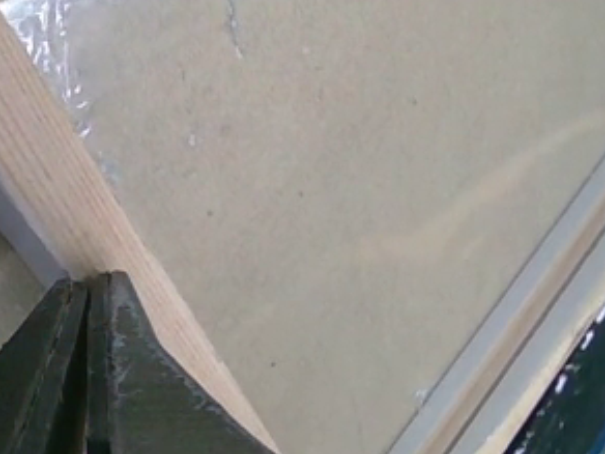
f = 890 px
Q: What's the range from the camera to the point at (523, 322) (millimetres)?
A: 313
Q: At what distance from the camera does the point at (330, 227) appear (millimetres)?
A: 225
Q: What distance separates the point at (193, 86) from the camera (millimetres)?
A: 176
